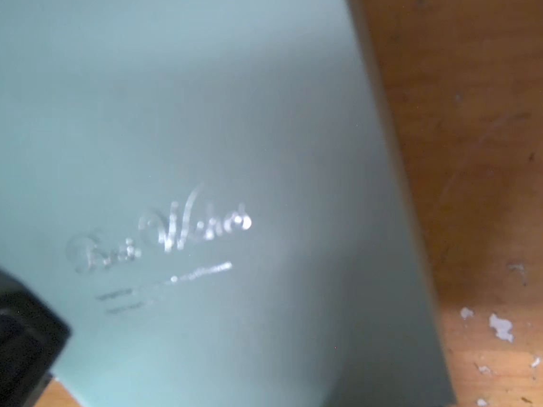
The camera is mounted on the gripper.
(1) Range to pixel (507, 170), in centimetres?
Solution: 6.8cm
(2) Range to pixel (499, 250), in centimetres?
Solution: 7.4cm
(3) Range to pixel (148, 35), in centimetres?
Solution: 5.3cm
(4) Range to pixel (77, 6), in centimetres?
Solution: 5.5cm
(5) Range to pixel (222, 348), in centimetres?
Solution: 6.8cm
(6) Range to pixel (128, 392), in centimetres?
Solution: 8.3cm
